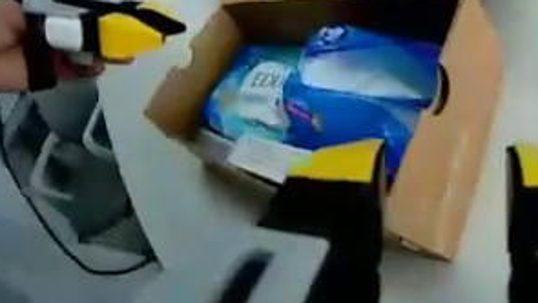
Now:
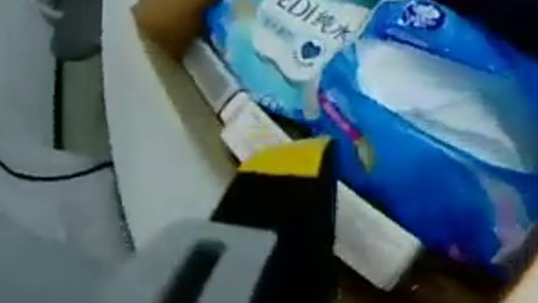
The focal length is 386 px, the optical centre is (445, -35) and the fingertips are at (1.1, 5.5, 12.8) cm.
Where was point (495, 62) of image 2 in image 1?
[382, 43]
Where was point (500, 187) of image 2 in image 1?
[407, 113]
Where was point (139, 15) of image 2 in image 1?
[153, 114]
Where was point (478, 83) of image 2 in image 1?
[376, 58]
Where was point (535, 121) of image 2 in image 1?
[414, 65]
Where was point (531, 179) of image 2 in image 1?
[423, 102]
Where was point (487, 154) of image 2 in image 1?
[393, 95]
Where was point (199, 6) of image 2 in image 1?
[196, 103]
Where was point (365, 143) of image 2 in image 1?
[316, 117]
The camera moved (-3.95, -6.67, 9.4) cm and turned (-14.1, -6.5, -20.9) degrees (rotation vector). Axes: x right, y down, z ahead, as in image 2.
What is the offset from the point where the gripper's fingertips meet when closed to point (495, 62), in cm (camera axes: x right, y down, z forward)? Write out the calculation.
Match in image 1: (382, 43)
Lens distortion: small
With the camera's turn undone = (382, 43) rotated by (14.1, 6.5, 20.9) degrees = (420, -70)
Disparity in y = -70 - 62 = -132 px
Pixels from centre = -70 - (-35) = -35 px
Depth = (focal length * move down - pixels from centre * move ahead) / disparity = (386 * (-6.67) - (-35) * 9.4) / (-132) = (-2574.62 - (-329)) / (-132) = -2245.62 / (-132) = 17.0 cm
Right of the camera = (x - centre x) * depth / focal length = (495 - 445) * 17.0 / 386 = 2.2 cm
Down from the camera = (y - centre y) * depth / focal length = (62 - (-35)) * 17.0 / 386 = 4.3 cm
Offset = (right, down, depth) - fingertips = (2.2, 4.3, 17.0) - (1.1, 5.5, 12.8) = (1.1, -1.2, 4.2) cm
Between the fingers? no
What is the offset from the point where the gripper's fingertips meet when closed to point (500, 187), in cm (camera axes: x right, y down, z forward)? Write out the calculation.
Match in image 1: (407, 113)
Lens distortion: too large to triangulate
Depth ~ 13.7 cm
Right of the camera ~ 2.2 cm
Down from the camera ~ 9.0 cm
Offset = (right, down, depth) - fingertips = (2.2, 9.0, 13.7) - (1.1, 5.5, 12.8) = (1.1, 3.5, 0.9) cm
Between the fingers? no
